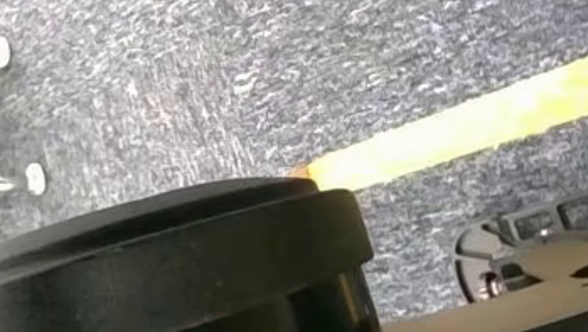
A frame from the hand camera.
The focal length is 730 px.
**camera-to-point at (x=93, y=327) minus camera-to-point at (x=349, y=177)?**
-57.8 cm.

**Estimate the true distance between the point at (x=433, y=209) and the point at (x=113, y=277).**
55.0 cm.

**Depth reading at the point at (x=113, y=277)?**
11.5 cm.

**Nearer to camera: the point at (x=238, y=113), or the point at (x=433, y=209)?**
The point at (x=433, y=209).

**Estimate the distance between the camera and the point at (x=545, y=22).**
57.8 cm.

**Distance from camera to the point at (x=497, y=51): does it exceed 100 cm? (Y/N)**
N.

